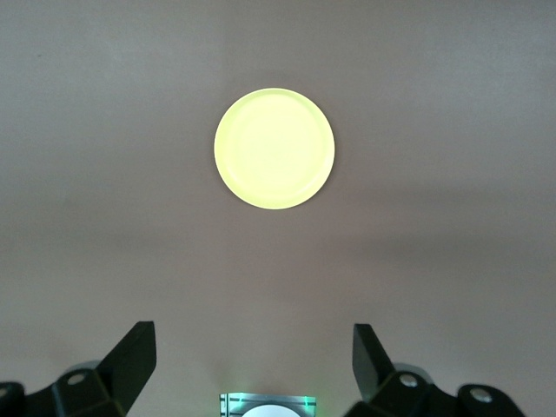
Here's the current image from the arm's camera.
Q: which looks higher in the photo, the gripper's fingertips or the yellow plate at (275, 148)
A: The yellow plate at (275, 148).
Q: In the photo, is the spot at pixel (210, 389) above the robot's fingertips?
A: No.
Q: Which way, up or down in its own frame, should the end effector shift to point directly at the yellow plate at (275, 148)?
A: Up.
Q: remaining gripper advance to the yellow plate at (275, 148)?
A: 0.380 m.
